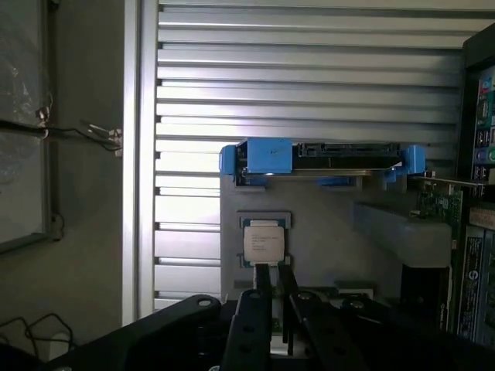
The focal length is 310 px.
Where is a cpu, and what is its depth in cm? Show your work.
Location: (263, 242)
Edge pixels: (244, 245), (284, 245)
Span in pixels = 284 − 244 = 40 px
Physical span ≈ 4.2 cm
Depth = focal length × physical span / span in pixels = 310 × 4.2 / 40 = 32.5 cm
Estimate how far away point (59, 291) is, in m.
1.210
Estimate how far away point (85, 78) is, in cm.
112.6
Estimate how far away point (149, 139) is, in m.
0.337
